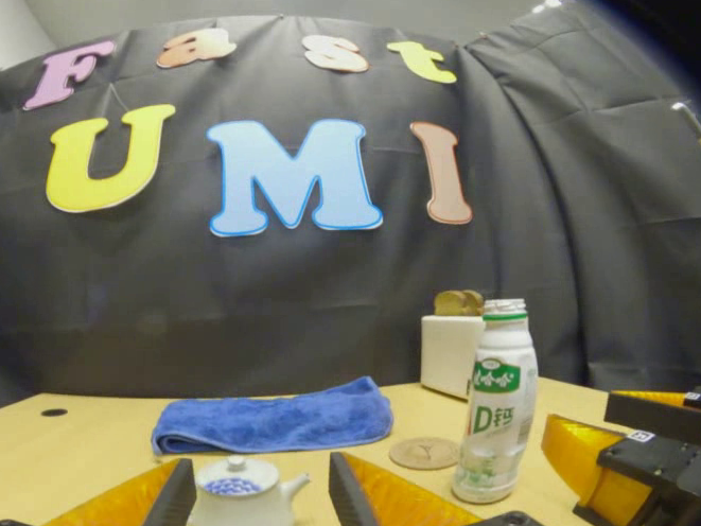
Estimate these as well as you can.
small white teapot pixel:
[244, 506]
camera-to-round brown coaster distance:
12.9 inches.
